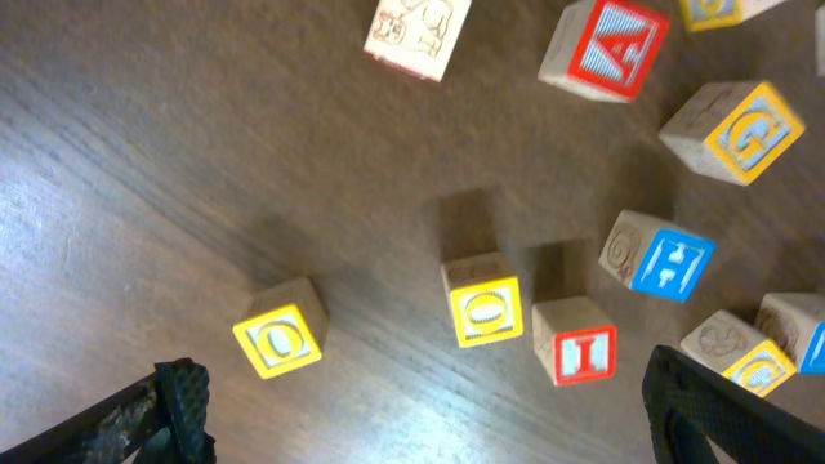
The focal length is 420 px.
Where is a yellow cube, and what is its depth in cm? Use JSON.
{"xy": [480, 276], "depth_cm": 18.9}
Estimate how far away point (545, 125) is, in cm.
19.5
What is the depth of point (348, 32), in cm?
17.8
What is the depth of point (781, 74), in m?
0.195
